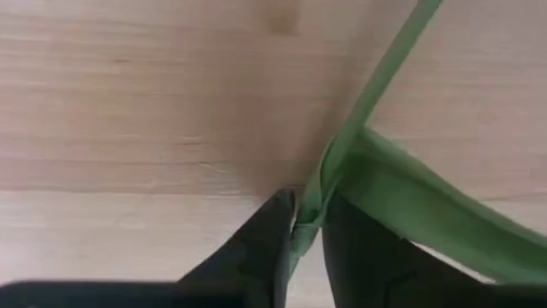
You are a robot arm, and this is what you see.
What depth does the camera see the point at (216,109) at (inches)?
3.4 inches or so.
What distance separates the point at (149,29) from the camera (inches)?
I'd estimate 3.0 inches.
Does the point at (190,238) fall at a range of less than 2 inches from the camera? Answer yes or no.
No
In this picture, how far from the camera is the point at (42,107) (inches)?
3.2 inches or so.
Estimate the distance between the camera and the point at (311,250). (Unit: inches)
4.4 inches, roughly.
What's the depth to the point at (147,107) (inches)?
It's roughly 3.3 inches from the lens.
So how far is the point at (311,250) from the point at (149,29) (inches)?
About 3.1 inches.
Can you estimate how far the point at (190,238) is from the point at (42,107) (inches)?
About 2.0 inches, straight-line.
